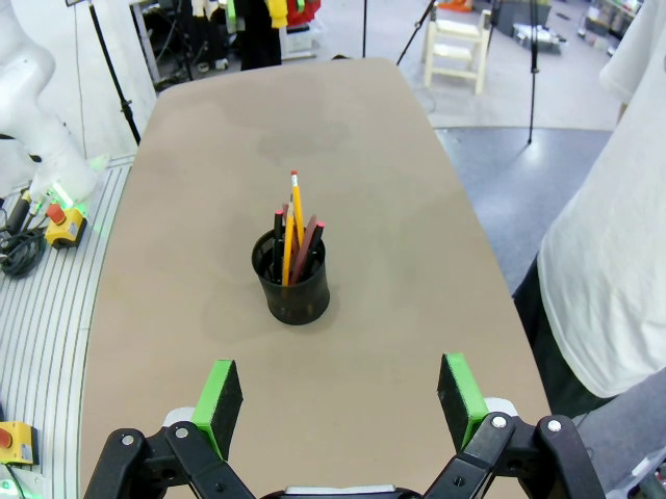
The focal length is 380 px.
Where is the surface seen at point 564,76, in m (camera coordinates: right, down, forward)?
(2.099, -1.675, 2.693)

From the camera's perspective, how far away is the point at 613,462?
1.030m

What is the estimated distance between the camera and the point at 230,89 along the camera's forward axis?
0.811m

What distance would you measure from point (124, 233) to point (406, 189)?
0.476 m

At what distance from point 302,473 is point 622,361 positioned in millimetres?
483

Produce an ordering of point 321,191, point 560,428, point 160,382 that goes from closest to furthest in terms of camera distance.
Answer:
point 560,428 → point 160,382 → point 321,191

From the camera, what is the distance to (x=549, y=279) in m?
0.579

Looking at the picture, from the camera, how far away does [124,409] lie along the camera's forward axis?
0.406 metres

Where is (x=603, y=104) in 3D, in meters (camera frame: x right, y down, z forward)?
(2.316, -1.343, 2.460)

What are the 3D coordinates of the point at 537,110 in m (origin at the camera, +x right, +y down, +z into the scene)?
(1.478, -1.087, 2.316)

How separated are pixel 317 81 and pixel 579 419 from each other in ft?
4.825

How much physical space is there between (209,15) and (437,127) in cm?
146.0

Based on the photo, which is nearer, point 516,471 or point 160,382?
point 516,471

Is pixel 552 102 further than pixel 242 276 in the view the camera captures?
Yes

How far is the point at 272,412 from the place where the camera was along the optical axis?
40.8 centimetres

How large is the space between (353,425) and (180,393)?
0.698 feet

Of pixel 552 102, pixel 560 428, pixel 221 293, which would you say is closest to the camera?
pixel 560 428

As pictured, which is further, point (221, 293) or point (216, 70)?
point (216, 70)

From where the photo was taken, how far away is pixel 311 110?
0.738 meters

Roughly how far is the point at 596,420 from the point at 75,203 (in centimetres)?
189.3

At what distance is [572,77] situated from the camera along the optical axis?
2699 millimetres

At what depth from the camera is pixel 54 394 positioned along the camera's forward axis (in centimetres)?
53.6

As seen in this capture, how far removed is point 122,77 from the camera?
1447mm
